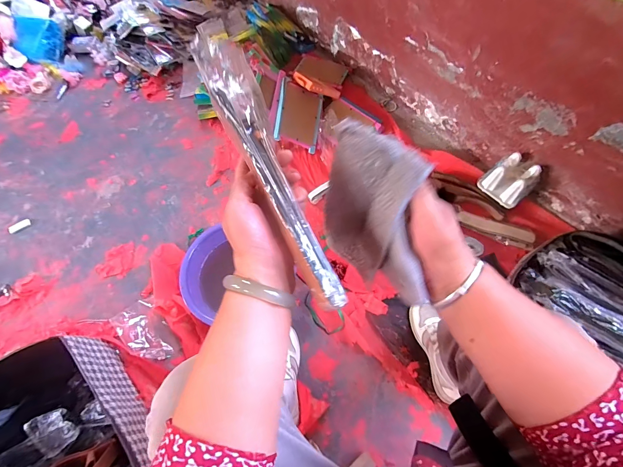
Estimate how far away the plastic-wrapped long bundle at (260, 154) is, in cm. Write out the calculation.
Edges: (206, 33), (326, 309)
Physical size ≈ 29.0 cm
Size in the image = √((326 − 206)² + (309 − 33)²) = 301 px
Focal length ≈ 300 px
Depth = focal length × physical size ÷ size in the image = 300 × 29.0 ÷ 301 = 28.9 cm
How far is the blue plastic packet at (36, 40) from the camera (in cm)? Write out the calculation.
Edges: (14, 40), (64, 40)
Physical size ≈ 21.6 cm
Size in the image = 64 − 14 = 50 px
Depth = focal length × physical size ÷ size in the image = 300 × 21.6 ÷ 50 = 129.6 cm
